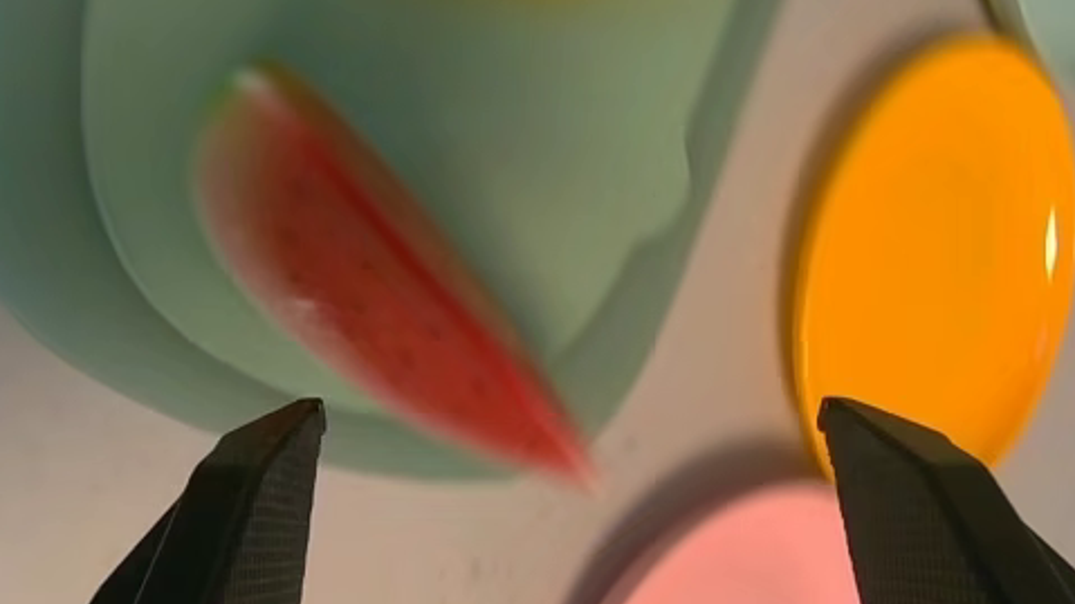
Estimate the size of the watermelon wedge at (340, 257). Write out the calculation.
True size ≈ 13.7 cm
Opposite edges: (213, 112), (522, 465)
Size in pixels = √((522 - 213)² + (465 - 112)²) = 469 px
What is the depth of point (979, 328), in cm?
37.6
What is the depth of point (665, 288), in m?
0.296
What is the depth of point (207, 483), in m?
0.099
